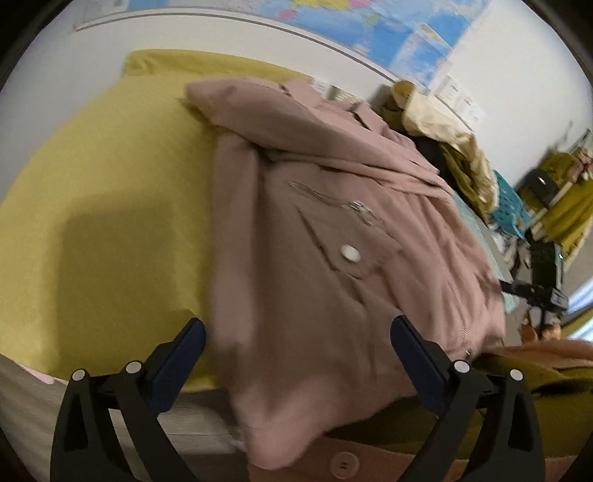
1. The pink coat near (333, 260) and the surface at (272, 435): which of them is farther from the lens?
pink coat near (333, 260)
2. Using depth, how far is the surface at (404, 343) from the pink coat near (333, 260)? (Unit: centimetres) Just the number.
7.8
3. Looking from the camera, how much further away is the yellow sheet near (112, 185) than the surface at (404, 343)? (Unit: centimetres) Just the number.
4.0
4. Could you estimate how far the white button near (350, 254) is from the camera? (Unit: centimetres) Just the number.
16.2
